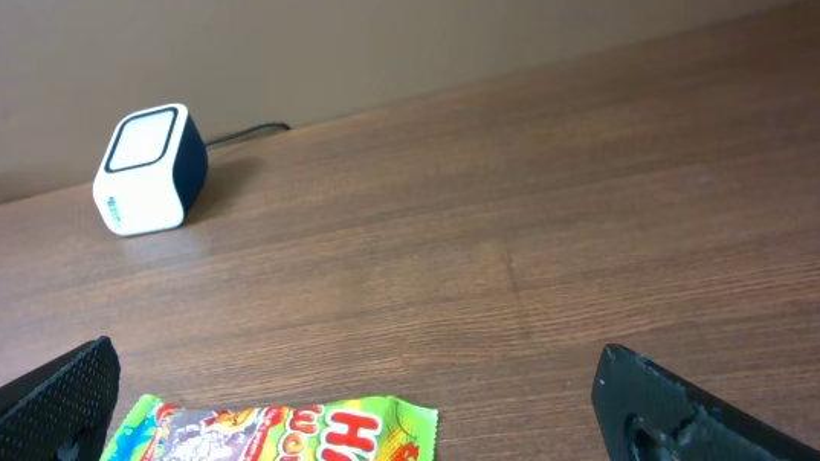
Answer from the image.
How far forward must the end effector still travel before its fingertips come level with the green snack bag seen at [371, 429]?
Approx. 9.4 cm.
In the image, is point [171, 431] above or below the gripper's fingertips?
Below.
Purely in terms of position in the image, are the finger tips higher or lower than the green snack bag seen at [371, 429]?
Higher.
